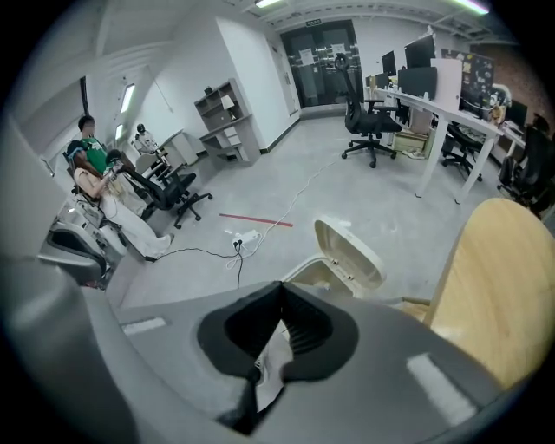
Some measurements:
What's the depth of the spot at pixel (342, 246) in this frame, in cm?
around 24.7 cm
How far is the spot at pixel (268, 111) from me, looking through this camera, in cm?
around 196.0 cm
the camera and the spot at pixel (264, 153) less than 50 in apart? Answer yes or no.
no
